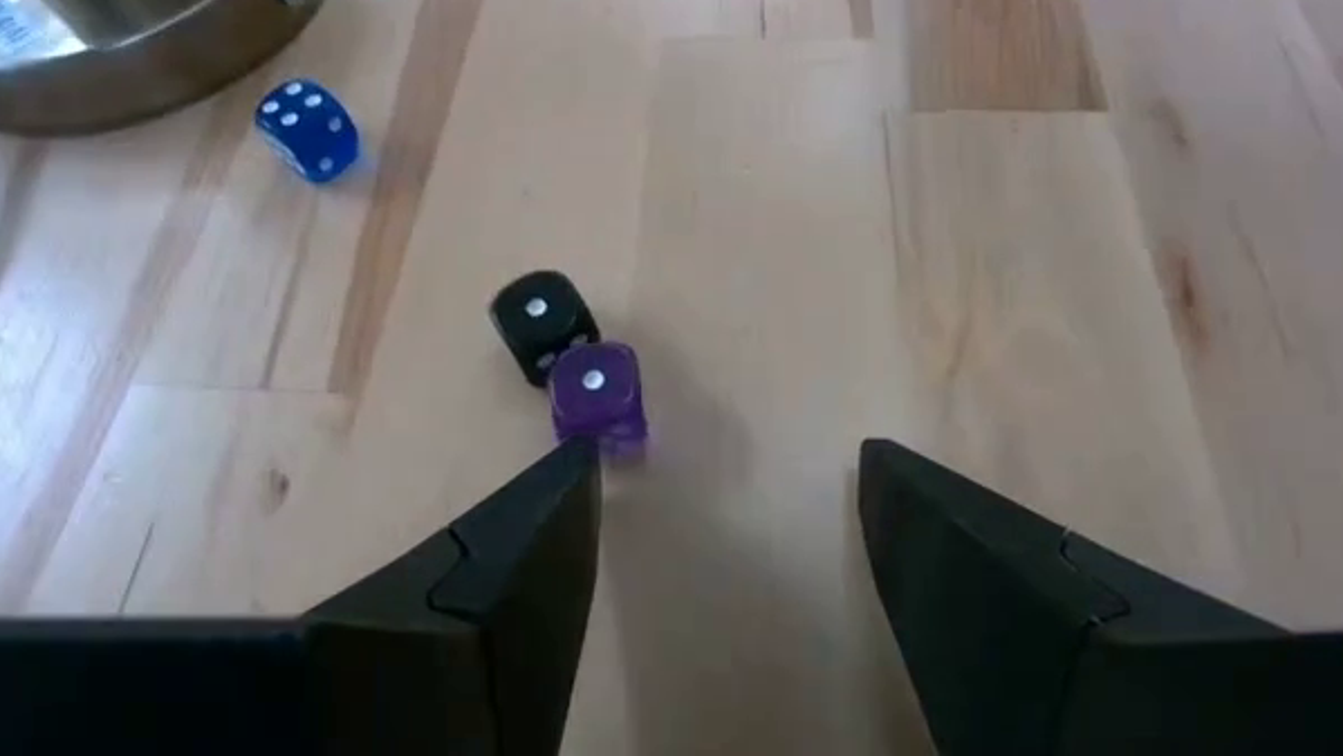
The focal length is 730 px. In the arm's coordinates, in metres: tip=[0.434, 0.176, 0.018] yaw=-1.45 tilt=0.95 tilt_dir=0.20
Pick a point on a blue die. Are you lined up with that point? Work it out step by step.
Blue die: pixel (308, 131)
Where the gripper would land if lowered straight down: (731, 484)
Gap right in the picture ≈ -0.074 m
Gap up in the picture ≈ 0.065 m
Picture right, in the arm's axes = (cos(yaw), sin(yaw)) = (cos(-1.45), sin(-1.45)) = (0.121, -0.993)
Picture up, in the arm's axes = (-sin(yaw), cos(yaw)) = (0.993, 0.121)
Move = gap right · picture right + gap up · picture up = -0.074 · (0.121, -0.993) + 0.065 · (0.993, 0.121) = (0.056, 0.081) m
Target = tip + move = (0.434, 0.176) + (0.056, 0.081) = (0.490, 0.257) m
Distance to move = √(0.056² + 0.081²) = 0.098 m
Lined up (within 0.02 m)? 0.098 ≥ 0.02, so no
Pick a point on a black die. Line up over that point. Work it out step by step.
Black die: pixel (539, 324)
Where the gripper would land if lowered straight down: (731, 484)
Gap right in the picture ≈ -0.027 m
Gap up in the picture ≈ 0.019 m
Picture right, in the arm's axes = (cos(yaw), sin(yaw)) = (cos(-1.45), sin(-1.45)) = (0.121, -0.993)
Picture up, in the arm's axes = (-sin(yaw), cos(yaw)) = (0.993, 0.121)
Move = gap right · picture right + gap up · picture up = -0.027 · (0.121, -0.993) + 0.019 · (0.993, 0.121) = (0.016, 0.029) m
Target = tip + move = (0.434, 0.176) + (0.016, 0.029) = (0.450, 0.205) m
Distance to move = √(0.016² + 0.029²) = 0.033 m
Lined up before the move (within 0.02 m)? 0.033 ≥ 0.02, so no
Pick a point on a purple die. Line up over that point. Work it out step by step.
Purple die: pixel (599, 398)
Where the gripper would land if lowered straight down: (731, 484)
Gap right in the picture ≈ -0.018 m
Gap up in the picture ≈ 0.007 m
Picture right, in the arm's axes = (cos(yaw), sin(yaw)) = (cos(-1.45), sin(-1.45)) = (0.121, -0.993)
Picture up, in the arm's axes = (-sin(yaw), cos(yaw)) = (0.993, 0.121)
Move = gap right · picture right + gap up · picture up = -0.018 · (0.121, -0.993) + 0.007 · (0.993, 0.121) = (0.005, 0.019) m
Target = tip + move = (0.434, 0.176) + (0.005, 0.019) = (0.439, 0.195) m
Distance to move = √(0.005² + 0.019²) = 0.01965 m
Lined up before the move (within 0.02 m)? 0.01965 < 0.02, so yes
